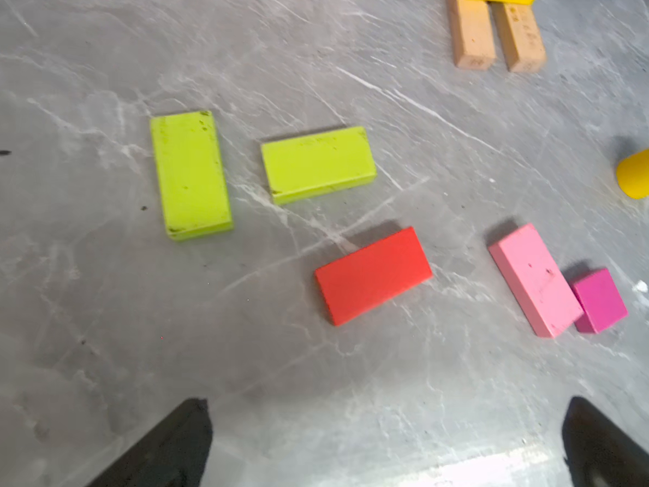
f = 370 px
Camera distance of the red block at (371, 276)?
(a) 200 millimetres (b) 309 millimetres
a
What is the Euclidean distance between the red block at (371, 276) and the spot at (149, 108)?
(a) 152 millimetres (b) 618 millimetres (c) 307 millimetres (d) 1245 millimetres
a
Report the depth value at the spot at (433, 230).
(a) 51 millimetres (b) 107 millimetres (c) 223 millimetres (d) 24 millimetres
c
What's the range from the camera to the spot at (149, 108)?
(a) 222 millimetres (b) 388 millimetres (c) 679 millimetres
a
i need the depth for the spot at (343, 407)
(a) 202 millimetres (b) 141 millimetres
a
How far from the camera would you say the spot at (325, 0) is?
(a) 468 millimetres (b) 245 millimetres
b
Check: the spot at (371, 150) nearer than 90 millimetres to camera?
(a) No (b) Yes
a
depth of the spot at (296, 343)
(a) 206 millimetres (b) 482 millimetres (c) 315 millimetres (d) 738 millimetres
a
